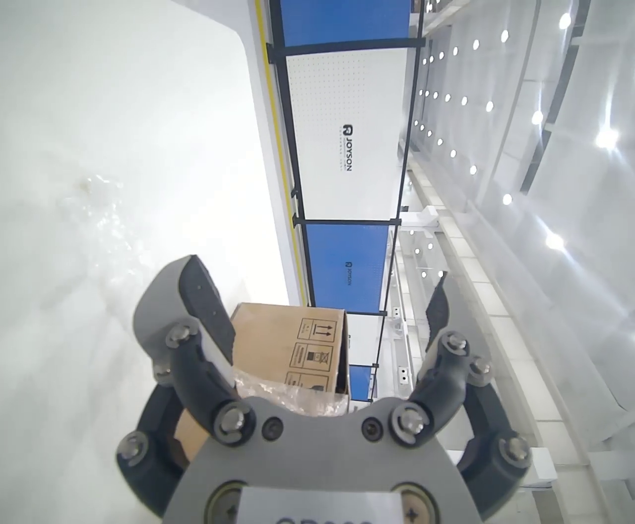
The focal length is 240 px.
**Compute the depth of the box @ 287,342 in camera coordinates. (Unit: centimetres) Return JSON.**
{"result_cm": 30.2}

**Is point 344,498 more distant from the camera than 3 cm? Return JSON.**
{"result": true}

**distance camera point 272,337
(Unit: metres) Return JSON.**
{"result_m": 0.310}

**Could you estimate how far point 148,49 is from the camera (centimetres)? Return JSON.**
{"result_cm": 18.7}

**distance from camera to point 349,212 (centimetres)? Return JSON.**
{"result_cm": 255.7}

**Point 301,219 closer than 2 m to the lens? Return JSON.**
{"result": false}

